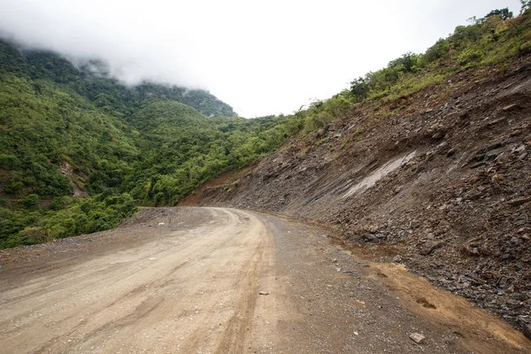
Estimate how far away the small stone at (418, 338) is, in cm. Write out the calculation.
Endpoints: (410, 334), (424, 341)
Physical size: about 22.5 cm
Size in the image = sqrt((424 - 410)^2 + (341 - 334)^2) = 16 px
Focal length: about 250 px
Distance = focal length * physical size / size in the image = 250 * 22.5 / 16 = 351.6 cm
